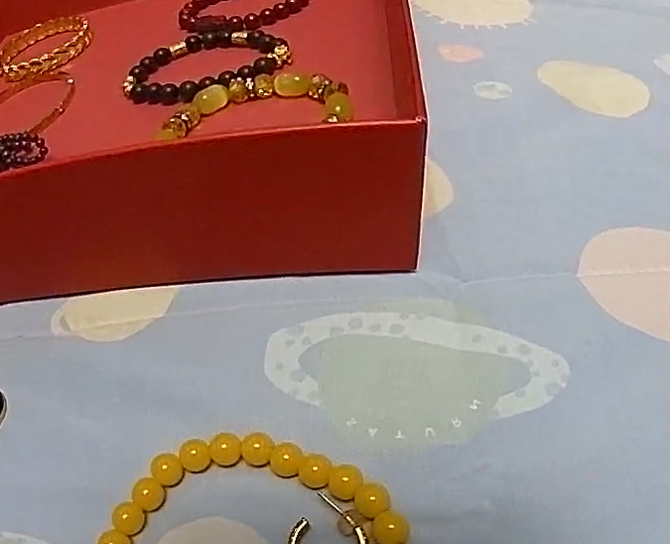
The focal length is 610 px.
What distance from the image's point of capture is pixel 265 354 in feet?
0.51

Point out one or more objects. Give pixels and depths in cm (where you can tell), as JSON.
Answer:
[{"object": "red box", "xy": [110, 256], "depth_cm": 16.3}, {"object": "yellow bead bracelet", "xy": [257, 451]}]

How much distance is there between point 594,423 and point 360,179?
0.261ft

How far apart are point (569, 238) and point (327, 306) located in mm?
75

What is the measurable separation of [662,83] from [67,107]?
0.26m

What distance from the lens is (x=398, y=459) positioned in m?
0.13

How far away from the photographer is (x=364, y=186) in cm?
14.5

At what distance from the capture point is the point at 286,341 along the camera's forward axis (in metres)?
0.16

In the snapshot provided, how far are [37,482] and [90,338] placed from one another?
0.146 ft

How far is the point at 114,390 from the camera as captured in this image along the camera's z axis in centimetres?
15.2

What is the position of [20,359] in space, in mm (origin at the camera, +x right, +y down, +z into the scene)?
(-92, 21, 163)

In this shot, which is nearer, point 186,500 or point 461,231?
point 186,500

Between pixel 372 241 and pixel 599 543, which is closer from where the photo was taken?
pixel 599 543

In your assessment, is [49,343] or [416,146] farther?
[49,343]

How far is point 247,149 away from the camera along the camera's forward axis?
0.14 metres

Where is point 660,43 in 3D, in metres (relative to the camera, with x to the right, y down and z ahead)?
(0.158, -0.125, 0.266)

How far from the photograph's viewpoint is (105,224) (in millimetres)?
153

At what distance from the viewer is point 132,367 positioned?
0.513 feet
